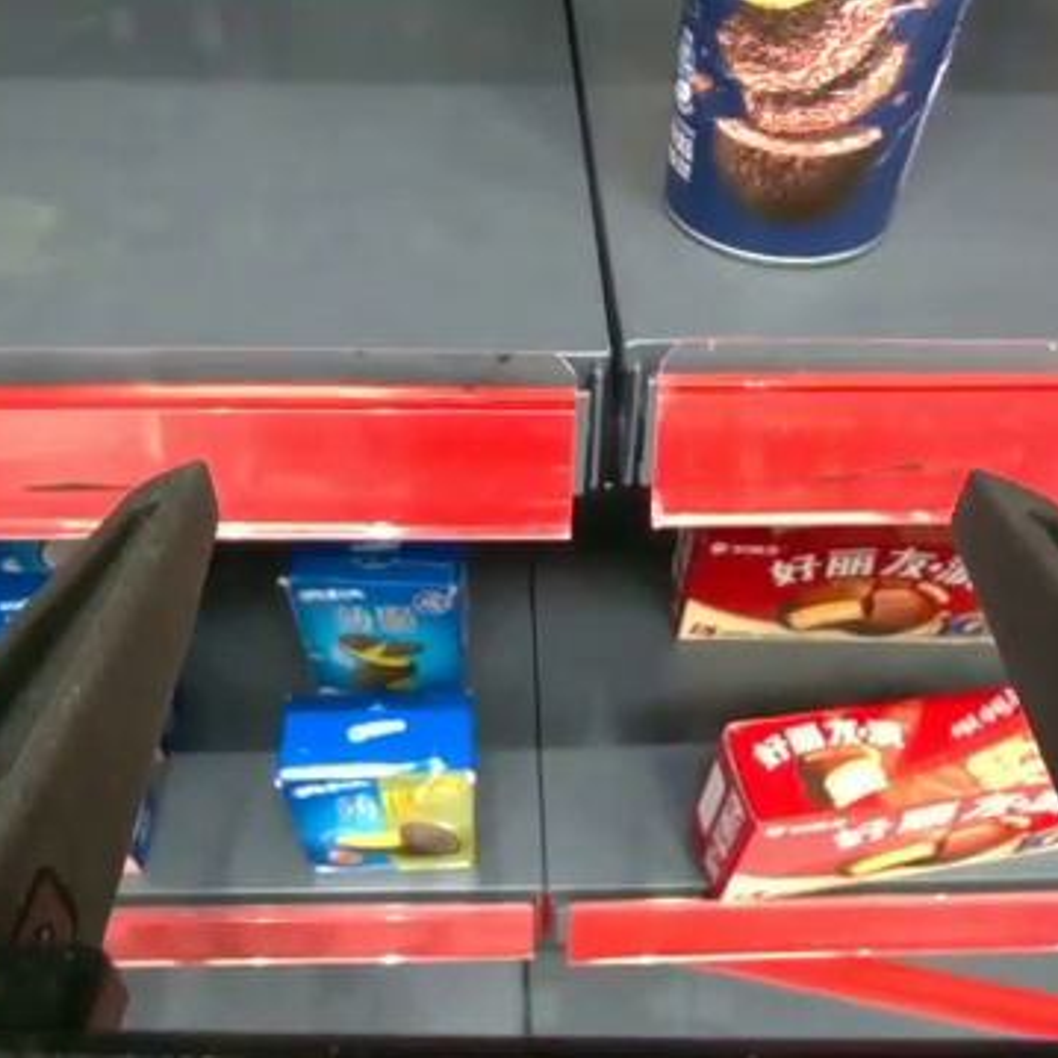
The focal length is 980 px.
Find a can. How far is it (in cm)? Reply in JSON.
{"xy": [811, 72], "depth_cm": 22.6}
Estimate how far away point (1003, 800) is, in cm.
50.7
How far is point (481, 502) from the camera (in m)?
0.257
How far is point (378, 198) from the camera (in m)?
0.286
